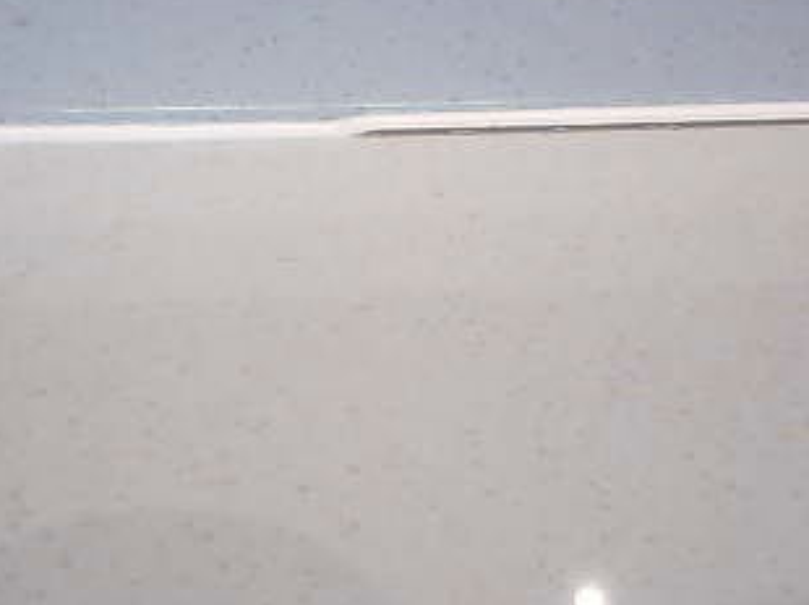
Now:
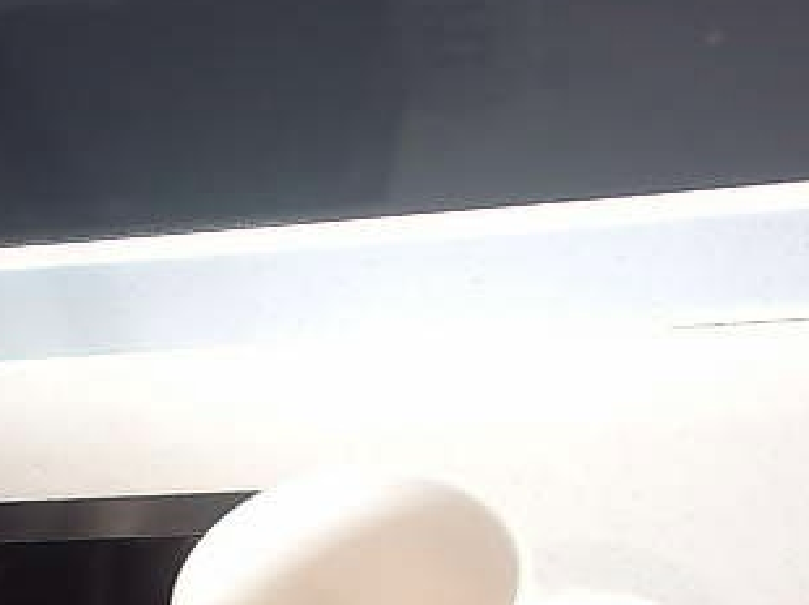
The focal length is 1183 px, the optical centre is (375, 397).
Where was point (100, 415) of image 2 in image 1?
out of view
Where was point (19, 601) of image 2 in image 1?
out of view
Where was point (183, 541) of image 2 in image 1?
out of view
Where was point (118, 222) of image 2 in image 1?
out of view
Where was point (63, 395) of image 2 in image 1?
out of view
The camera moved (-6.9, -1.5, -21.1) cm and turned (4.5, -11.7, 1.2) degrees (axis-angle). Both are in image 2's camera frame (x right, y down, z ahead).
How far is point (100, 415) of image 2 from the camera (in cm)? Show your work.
Match in image 1: out of view, so can't triangulate
Depth by eye ≈ 51.7 cm
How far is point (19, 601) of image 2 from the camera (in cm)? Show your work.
Match in image 1: out of view, so can't triangulate
Depth by eye ≈ 43.0 cm
